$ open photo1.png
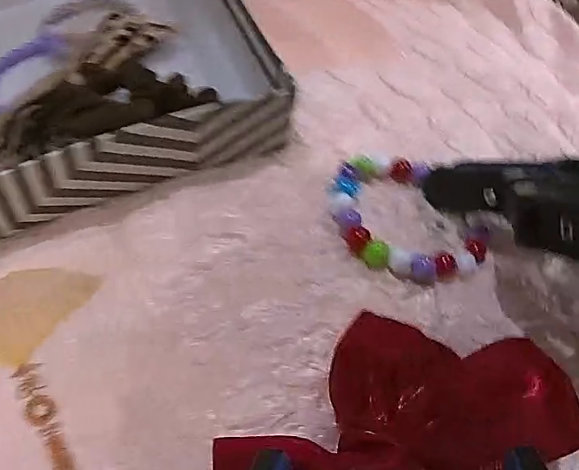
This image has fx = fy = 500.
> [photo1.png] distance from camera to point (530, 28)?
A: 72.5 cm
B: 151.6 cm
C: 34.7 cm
C
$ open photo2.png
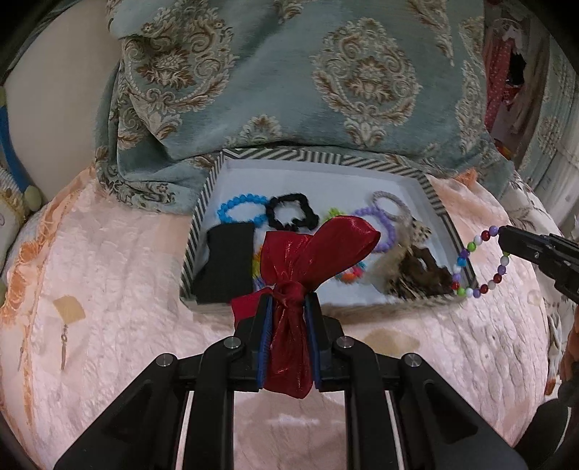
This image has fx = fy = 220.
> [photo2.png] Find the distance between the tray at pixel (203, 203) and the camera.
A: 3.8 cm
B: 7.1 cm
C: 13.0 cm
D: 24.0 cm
D
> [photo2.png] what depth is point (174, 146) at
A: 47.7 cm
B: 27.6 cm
B
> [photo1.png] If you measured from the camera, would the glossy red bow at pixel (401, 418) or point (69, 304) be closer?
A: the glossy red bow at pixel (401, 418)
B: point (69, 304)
A
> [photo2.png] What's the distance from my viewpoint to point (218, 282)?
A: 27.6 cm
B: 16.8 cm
B
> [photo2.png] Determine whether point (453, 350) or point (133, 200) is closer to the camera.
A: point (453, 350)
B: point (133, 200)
A
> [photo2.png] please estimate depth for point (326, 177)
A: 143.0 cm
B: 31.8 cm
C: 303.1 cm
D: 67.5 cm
B
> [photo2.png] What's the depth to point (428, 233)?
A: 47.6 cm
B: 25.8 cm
B
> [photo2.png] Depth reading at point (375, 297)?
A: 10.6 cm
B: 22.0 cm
B
